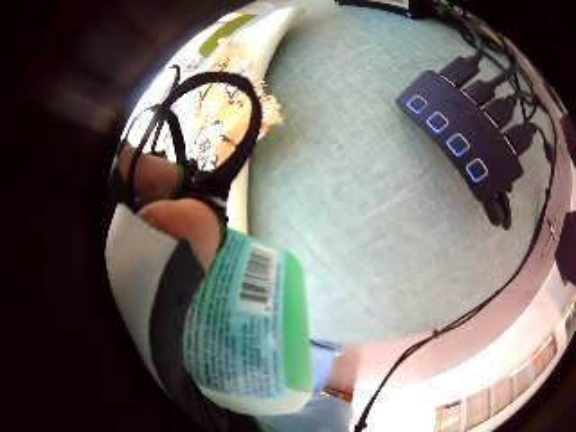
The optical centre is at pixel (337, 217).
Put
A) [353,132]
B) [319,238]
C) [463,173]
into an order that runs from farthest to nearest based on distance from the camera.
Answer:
[319,238] → [353,132] → [463,173]

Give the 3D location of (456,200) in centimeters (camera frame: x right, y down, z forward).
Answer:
(10.4, -1.5, 10.2)

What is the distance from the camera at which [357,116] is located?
0.109 m

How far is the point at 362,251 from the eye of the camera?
0.472ft

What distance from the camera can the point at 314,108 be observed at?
117mm

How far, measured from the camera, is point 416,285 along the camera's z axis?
0.135 m

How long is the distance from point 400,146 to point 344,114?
0.187ft

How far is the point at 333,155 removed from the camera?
126 mm

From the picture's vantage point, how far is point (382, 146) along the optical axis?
111 mm

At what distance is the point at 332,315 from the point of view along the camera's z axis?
0.191 m

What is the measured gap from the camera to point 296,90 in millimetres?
116

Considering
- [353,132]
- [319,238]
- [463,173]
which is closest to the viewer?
[463,173]

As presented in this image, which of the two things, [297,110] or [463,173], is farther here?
[297,110]

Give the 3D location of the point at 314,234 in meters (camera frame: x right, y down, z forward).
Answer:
(-0.025, 0.018, 0.156)

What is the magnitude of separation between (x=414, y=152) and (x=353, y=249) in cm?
10.7

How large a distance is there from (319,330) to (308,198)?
9.26 inches

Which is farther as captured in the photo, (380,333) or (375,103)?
(380,333)

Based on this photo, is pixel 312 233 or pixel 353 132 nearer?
pixel 353 132

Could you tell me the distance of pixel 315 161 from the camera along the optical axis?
13.2cm

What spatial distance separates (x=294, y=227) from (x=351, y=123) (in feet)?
0.403

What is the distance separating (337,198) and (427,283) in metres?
0.132

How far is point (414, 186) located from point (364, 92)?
3.76 inches

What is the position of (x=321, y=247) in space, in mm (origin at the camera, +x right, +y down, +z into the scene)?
(-18, 32, 158)
